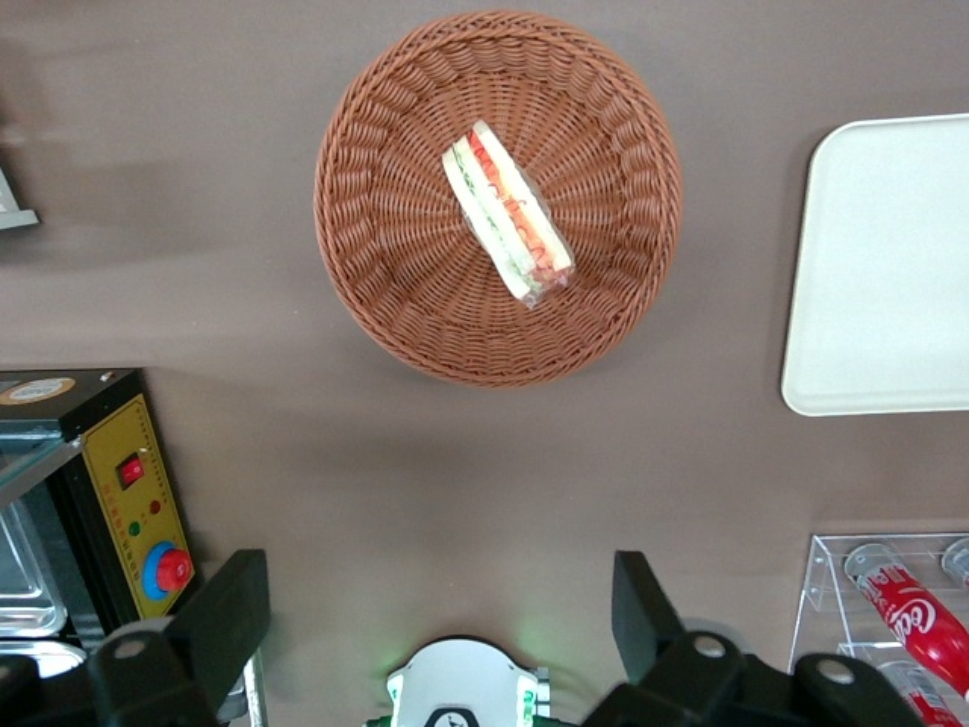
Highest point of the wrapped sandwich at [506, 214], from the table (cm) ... 13
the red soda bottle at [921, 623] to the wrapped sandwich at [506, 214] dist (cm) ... 52
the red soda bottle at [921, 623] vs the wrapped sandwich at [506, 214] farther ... red soda bottle
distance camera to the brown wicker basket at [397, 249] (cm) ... 53
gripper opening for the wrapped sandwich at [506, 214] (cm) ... 5
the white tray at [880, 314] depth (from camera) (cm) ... 54
